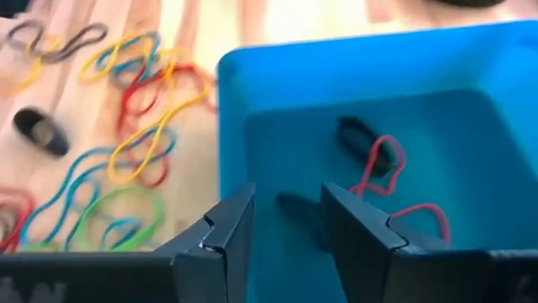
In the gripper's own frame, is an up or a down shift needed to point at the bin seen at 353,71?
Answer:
up
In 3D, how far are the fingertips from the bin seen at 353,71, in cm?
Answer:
15.7
